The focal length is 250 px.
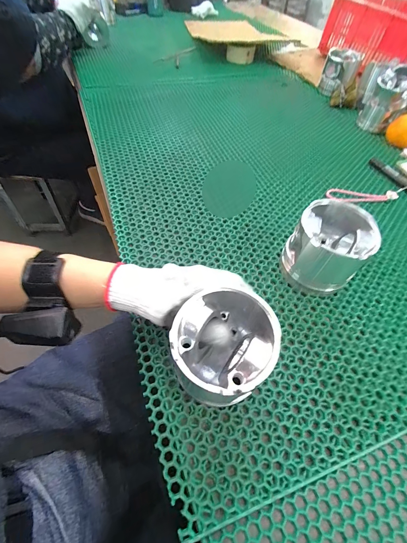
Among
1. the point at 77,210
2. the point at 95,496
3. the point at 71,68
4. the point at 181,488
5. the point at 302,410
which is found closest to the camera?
the point at 181,488

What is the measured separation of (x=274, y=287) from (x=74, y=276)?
0.247 meters

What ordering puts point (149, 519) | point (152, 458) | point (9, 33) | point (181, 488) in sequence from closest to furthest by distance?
point (181, 488)
point (149, 519)
point (152, 458)
point (9, 33)

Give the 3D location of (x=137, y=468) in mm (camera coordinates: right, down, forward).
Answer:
(-105, 315, 397)

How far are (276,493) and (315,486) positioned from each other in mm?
38

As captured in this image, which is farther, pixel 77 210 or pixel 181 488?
pixel 77 210

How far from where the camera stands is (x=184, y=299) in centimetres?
23.5

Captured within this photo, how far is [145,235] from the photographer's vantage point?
0.388 meters

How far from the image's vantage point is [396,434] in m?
0.250

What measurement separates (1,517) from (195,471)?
0.146 m

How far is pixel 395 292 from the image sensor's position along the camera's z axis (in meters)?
0.348

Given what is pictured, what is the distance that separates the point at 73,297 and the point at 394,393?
36.2cm

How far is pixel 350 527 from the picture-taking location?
21.3 cm

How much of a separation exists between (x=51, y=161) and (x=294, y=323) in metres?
1.012

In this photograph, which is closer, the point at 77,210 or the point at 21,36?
the point at 21,36

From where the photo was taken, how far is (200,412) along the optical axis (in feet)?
0.836

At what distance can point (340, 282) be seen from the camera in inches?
12.18

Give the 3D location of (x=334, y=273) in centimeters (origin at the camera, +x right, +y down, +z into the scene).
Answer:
(16.1, 0.2, 30.3)

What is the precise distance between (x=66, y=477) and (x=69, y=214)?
1.285 m

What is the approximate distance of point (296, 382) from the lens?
0.275 metres

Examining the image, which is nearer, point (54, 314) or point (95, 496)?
point (54, 314)

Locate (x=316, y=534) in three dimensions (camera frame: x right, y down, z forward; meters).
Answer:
(0.095, 0.222, 0.209)

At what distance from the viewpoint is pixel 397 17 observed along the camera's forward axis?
0.661 meters
